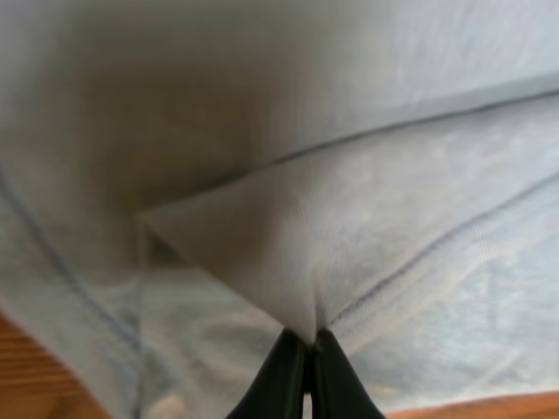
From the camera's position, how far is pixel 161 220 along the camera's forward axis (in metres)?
0.099

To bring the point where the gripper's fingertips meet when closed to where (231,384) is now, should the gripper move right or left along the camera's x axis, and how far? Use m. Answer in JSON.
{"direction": "left", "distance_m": 0.022}

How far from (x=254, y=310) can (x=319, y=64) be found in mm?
69

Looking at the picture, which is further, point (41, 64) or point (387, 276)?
point (387, 276)

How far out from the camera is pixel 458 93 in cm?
8.9

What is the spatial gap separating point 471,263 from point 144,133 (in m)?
0.095

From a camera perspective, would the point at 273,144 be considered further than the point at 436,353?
No

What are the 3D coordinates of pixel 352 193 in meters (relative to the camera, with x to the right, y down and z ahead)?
(0.019, -0.004, 0.097)

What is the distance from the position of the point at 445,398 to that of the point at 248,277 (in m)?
0.083

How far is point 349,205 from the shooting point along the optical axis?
0.098 meters

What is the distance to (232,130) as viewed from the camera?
9.1 cm

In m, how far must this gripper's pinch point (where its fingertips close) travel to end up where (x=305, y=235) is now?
0.028

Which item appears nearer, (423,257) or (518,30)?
(518,30)

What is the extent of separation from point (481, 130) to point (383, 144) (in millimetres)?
25

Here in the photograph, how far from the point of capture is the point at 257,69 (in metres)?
0.087

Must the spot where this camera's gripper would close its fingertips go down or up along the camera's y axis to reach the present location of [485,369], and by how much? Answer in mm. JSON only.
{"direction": "down", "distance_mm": 20}

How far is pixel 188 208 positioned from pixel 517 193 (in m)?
0.088

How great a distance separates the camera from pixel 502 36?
0.084 meters

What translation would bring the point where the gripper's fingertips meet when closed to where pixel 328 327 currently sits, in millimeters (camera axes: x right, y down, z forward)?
(8, 2, 19)

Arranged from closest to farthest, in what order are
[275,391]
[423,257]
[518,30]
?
[275,391]
[518,30]
[423,257]

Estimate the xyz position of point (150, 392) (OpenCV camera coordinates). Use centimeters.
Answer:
(-4.0, 5.7, 12.1)

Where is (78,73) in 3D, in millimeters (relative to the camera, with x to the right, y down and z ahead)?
(-44, -30, 87)

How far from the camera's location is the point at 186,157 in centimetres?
9.3

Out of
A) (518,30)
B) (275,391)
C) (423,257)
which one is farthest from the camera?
(423,257)

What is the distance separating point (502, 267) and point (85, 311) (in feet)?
0.396

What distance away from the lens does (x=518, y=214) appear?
10.0 cm

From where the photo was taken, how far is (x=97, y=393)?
12.1cm
